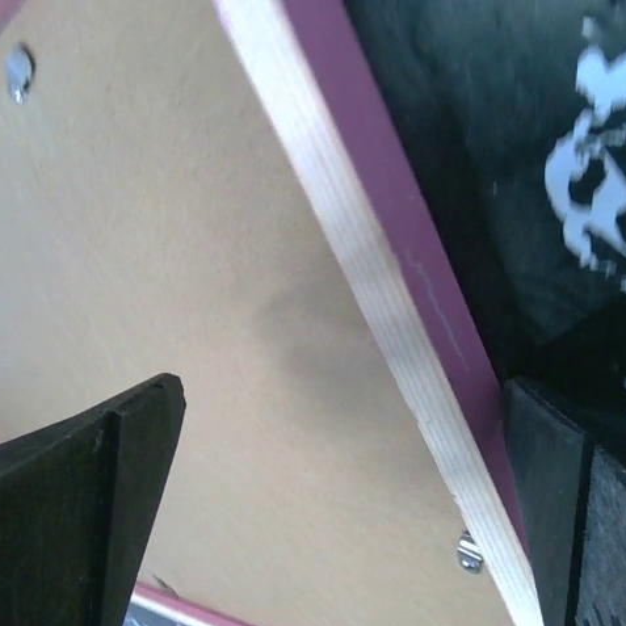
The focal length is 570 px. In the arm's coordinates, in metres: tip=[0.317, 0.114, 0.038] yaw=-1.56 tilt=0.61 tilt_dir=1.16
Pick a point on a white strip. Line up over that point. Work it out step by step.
White strip: at (264, 58)
Where the gripper would land: (373, 351)
Gap right in the image ≈ -0.022 m
Gap up in the image ≈ 0.076 m
Image right, in the arm's axes = (cos(yaw), sin(yaw)) = (cos(-1.56), sin(-1.56)) = (0.011, -1.000)
Image up, in the arm's axes = (-sin(yaw), cos(yaw)) = (1.000, 0.011)
Move = gap right × image right + gap up × image up = -0.022 × (0.011, -1.000) + 0.076 × (1.000, 0.011) = (0.076, 0.023) m
New position = tip + move = (0.317, 0.114) + (0.076, 0.023) = (0.393, 0.137) m
Length of the move = √(0.076² + 0.023²) = 0.079 m
Lined up before moving (within 0.02 m)? 0.079 ≥ 0.02, so no
